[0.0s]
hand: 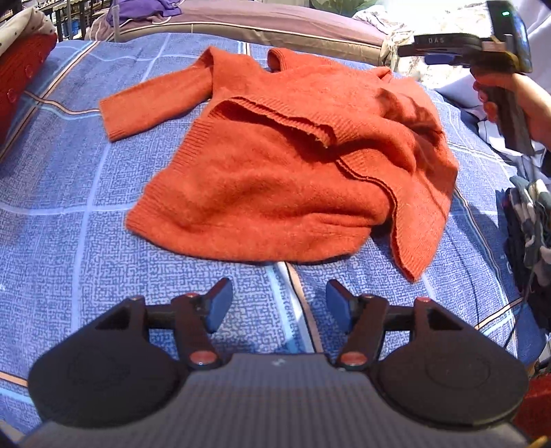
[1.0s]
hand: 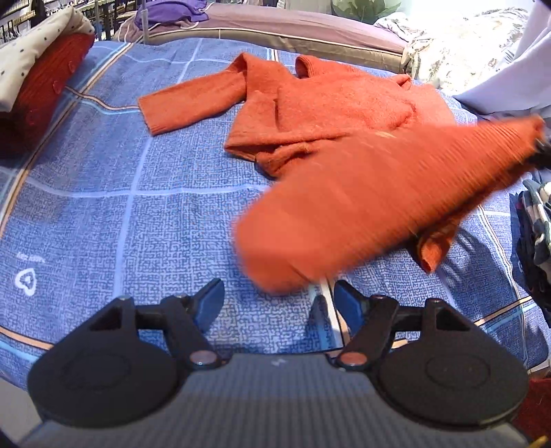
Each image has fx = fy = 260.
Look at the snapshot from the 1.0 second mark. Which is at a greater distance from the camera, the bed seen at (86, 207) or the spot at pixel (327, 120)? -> the spot at pixel (327, 120)
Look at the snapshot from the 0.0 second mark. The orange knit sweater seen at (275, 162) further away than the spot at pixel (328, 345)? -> yes
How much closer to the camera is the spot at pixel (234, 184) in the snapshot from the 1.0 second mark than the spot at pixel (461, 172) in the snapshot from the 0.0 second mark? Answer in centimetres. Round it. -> 10 centimetres
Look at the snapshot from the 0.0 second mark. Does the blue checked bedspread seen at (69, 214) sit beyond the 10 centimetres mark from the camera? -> yes
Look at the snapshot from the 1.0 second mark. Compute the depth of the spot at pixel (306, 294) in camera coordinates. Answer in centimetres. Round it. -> 20 centimetres
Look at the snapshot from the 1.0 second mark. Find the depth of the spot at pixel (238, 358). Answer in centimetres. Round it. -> 6 centimetres
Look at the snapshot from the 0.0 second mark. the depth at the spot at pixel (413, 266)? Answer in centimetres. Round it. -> 22 centimetres
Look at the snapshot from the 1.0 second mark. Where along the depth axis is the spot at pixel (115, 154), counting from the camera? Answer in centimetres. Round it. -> 26 centimetres
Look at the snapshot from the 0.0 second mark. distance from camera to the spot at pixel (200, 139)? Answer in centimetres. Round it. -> 21 centimetres
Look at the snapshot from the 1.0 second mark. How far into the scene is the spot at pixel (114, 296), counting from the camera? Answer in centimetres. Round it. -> 17 centimetres
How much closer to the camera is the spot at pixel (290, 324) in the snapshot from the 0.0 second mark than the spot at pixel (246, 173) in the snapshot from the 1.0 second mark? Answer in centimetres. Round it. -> 9 centimetres
